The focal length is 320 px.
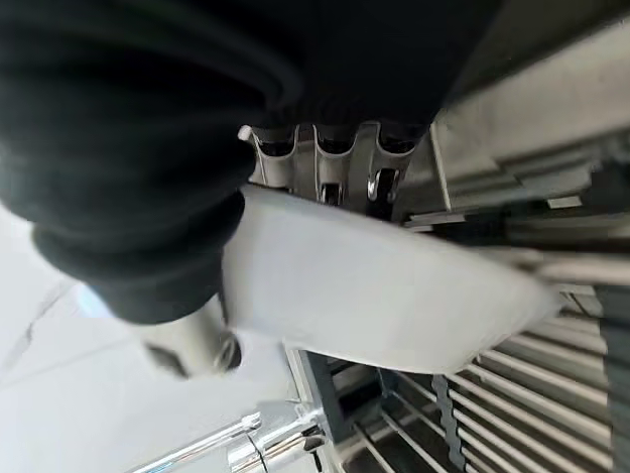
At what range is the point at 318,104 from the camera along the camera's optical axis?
0.080 m

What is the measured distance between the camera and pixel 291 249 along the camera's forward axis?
0.093 m

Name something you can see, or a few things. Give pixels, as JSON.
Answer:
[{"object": "dish", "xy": [378, 299]}]

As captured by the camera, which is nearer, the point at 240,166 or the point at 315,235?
the point at 240,166

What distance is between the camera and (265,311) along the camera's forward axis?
0.105 meters

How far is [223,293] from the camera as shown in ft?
0.322

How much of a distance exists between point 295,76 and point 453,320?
89mm

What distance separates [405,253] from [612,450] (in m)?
0.147

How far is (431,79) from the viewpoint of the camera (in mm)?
80

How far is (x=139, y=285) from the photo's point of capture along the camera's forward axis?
63 mm

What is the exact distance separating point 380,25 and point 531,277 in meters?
0.086

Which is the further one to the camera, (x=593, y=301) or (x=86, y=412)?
(x=86, y=412)

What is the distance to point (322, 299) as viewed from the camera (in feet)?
0.336

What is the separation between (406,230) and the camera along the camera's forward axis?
9.2 centimetres

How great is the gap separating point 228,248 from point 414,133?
74mm

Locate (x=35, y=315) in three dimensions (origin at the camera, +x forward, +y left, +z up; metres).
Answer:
(0.369, 0.340, -0.096)

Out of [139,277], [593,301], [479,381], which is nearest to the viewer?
[139,277]

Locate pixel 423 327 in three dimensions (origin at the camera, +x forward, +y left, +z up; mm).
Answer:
(108, -37, -31)
